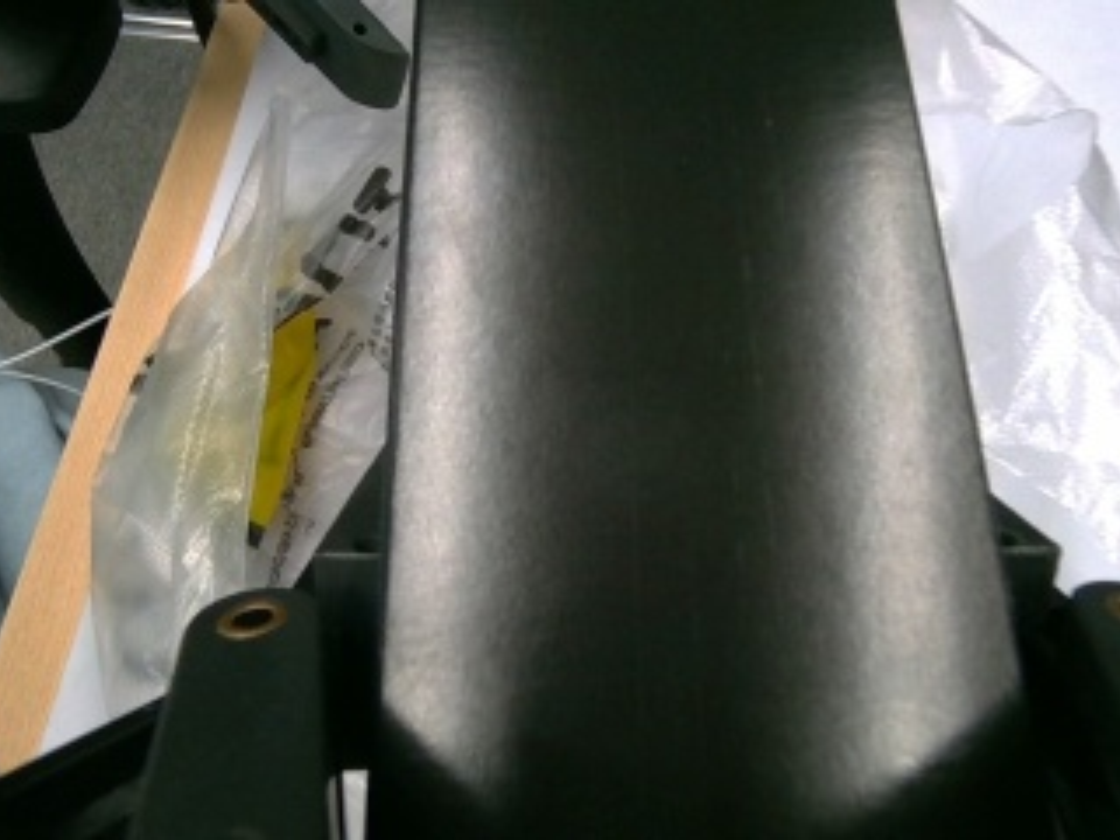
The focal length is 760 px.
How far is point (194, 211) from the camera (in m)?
0.29
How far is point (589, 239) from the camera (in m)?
0.08
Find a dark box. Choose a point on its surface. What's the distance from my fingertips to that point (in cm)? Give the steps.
Where the fingertips would meet: pixel (639, 464), depth ~ 11.2 cm
Dark box: pixel (680, 390), depth ~ 7.2 cm
Forward = object depth - fingertip depth = 7.2 - 11.2 = -4.0 cm
Right of the fingertips ~ 0.1 cm
Down from the fingertips ~ -0.9 cm
Straight-line distance = sqrt(forward**2 + right**2 + down**2) = sqrt((-4.0)**2 + 0.1**2 + (-0.9)**2) = 4.1 cm
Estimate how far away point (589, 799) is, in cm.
6.0
